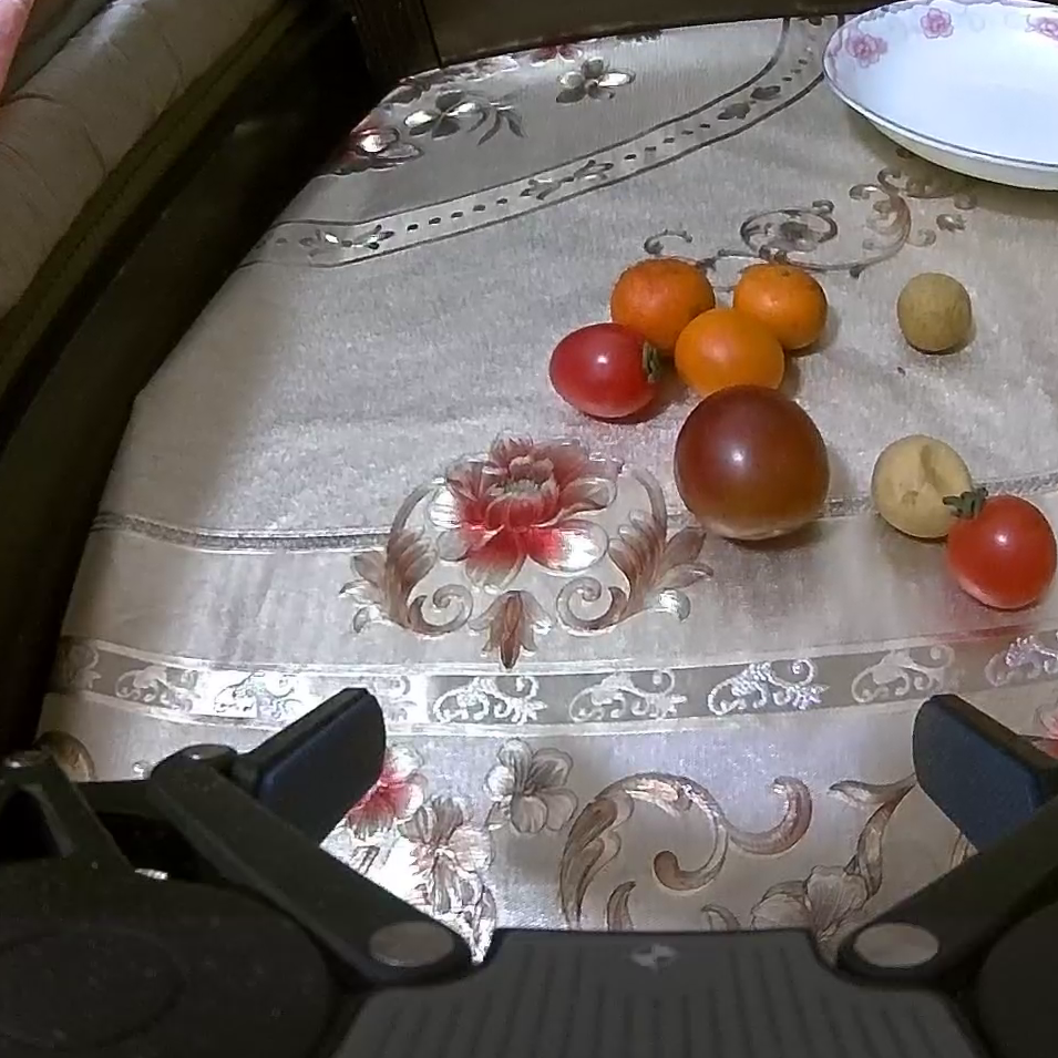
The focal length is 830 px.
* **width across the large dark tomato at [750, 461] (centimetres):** 4.0
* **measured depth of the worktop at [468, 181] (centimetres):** 36.0
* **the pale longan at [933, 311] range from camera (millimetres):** 247
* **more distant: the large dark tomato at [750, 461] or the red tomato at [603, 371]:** red tomato
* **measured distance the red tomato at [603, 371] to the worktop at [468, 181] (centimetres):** 17.7
